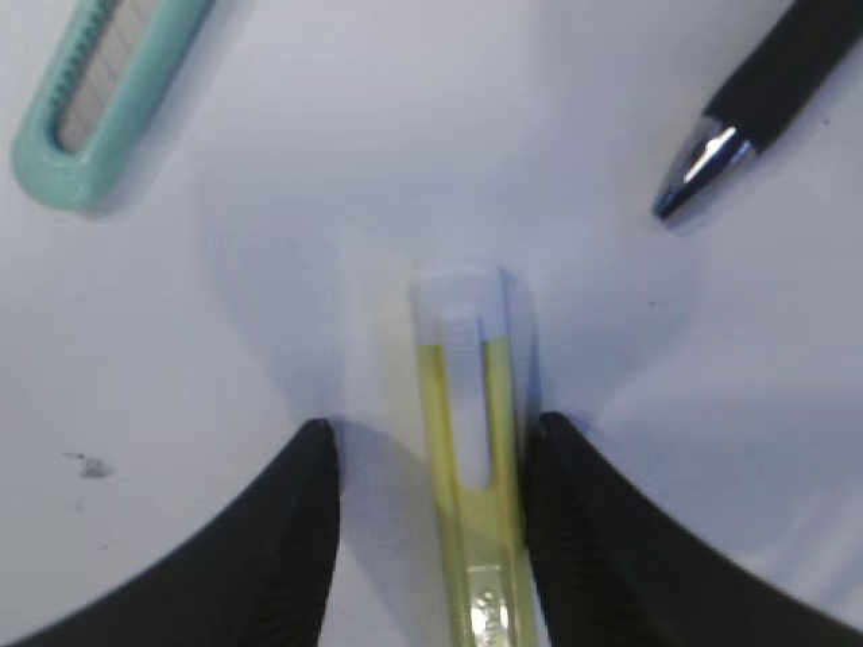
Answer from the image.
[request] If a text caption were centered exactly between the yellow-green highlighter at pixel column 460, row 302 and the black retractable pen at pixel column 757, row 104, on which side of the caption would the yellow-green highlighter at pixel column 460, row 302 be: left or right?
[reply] Left.
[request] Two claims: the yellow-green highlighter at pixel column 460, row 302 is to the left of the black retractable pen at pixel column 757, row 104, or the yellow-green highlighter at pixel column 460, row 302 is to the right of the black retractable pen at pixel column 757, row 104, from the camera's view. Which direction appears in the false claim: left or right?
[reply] Right.
